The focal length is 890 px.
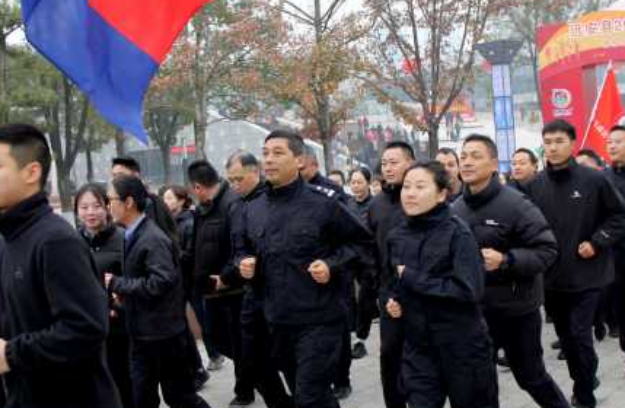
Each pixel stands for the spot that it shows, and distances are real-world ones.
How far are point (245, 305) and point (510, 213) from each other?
208 cm

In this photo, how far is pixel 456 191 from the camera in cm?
828

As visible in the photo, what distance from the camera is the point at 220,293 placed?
7390 mm

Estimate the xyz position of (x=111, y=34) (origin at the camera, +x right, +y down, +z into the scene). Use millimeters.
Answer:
(-1014, -856, 4483)

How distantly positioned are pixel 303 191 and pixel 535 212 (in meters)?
1.36

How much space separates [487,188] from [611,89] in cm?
831

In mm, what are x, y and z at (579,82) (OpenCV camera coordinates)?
(7046, -3212, 23226)

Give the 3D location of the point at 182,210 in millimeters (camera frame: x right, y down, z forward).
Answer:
(-1253, 62, 8637)

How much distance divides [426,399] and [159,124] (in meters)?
35.5

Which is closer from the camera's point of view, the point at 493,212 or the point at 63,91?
the point at 493,212

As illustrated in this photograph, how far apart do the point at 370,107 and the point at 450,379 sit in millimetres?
52354

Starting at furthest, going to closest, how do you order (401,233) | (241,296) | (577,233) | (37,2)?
(241,296), (577,233), (401,233), (37,2)

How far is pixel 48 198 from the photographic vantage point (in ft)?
10.9

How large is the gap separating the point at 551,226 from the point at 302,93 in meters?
11.8

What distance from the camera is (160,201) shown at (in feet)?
19.7

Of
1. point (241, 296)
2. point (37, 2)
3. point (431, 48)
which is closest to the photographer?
point (37, 2)

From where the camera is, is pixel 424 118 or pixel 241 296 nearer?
pixel 241 296

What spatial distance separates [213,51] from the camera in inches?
1017

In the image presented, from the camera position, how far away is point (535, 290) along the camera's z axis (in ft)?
17.1

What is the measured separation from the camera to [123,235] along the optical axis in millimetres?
5806

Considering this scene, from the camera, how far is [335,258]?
5103 millimetres

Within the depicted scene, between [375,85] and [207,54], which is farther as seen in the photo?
[207,54]

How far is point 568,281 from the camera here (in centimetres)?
604
